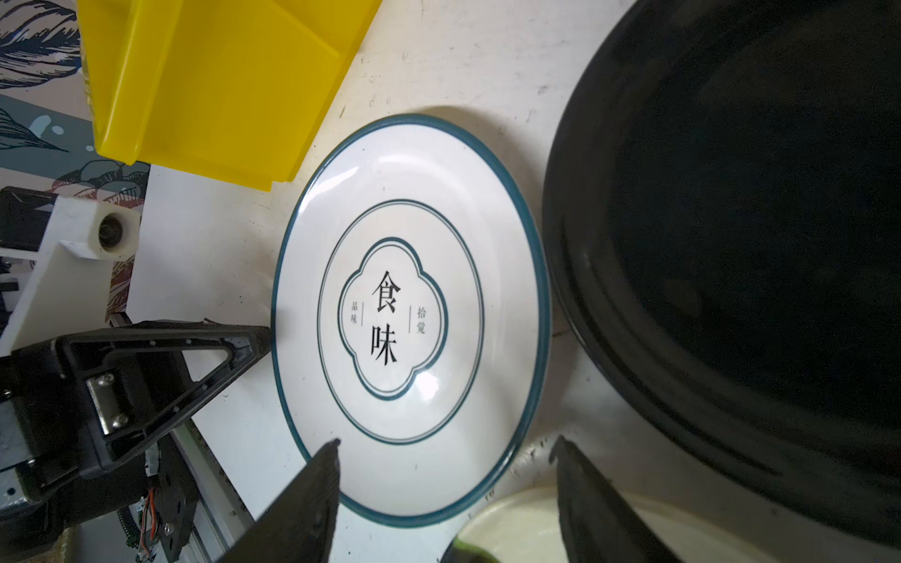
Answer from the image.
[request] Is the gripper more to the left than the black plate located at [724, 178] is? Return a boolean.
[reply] True
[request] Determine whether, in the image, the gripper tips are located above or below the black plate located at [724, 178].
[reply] Below
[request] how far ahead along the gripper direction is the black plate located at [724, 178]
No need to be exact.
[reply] Roughly 3cm
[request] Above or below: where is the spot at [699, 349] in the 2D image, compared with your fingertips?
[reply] Above
